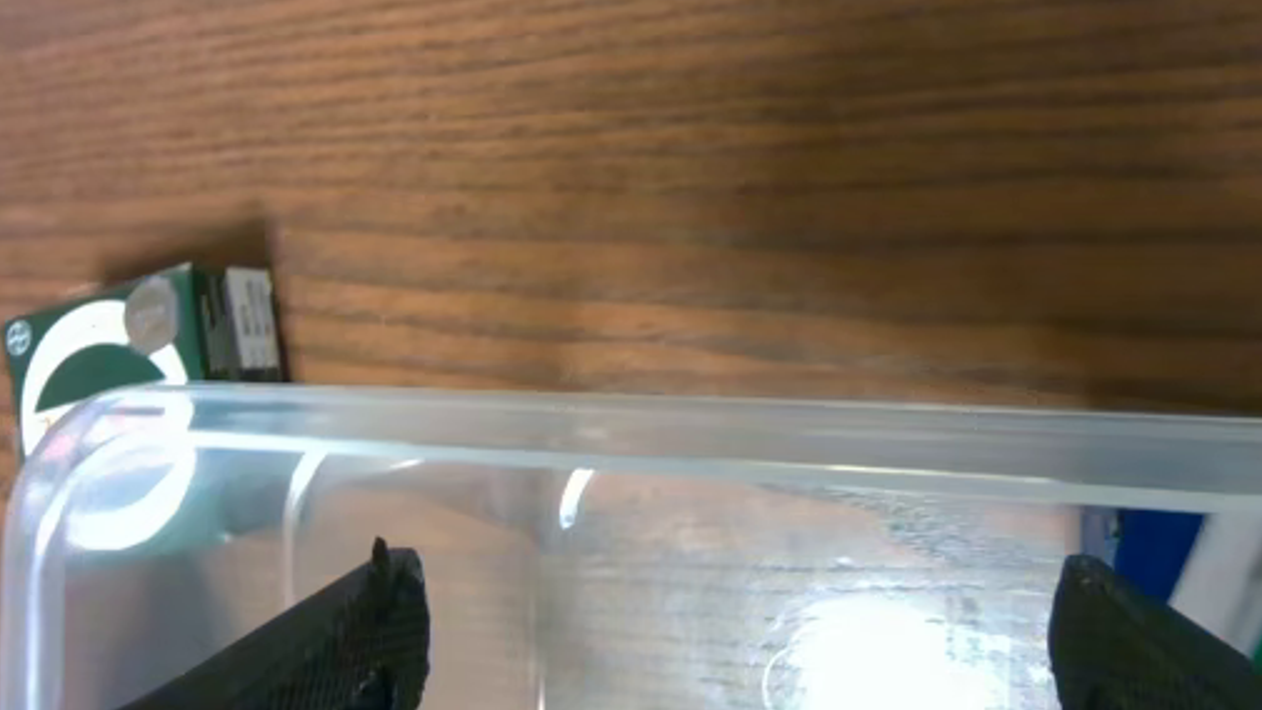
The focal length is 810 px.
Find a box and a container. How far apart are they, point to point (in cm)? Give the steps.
Box: at (181, 326), depth ≈ 18.4 cm
Container: at (740, 576), depth ≈ 16.8 cm
Difference across the image ≈ 13.8 cm
Depth difference = 18.4 − 16.8 = 1.6 cm
Distance = √(difference across the image² + depth difference²) = √(13.8² + 1.6²) = 13.9 cm
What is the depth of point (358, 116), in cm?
19.6
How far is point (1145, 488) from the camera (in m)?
0.144
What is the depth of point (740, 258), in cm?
16.7
